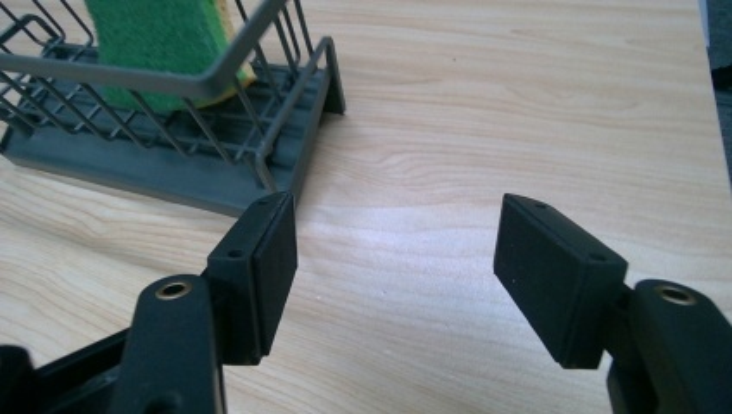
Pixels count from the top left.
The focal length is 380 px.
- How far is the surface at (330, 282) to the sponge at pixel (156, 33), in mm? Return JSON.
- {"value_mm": 145}
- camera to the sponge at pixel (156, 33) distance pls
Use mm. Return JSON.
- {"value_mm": 174}
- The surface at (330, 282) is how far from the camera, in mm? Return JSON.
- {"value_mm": 193}
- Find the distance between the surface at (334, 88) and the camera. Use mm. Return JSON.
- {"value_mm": 239}
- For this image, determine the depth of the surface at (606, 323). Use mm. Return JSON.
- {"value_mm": 73}
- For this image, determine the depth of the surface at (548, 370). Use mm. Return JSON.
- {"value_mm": 160}
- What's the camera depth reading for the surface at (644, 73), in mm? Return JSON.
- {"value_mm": 239}
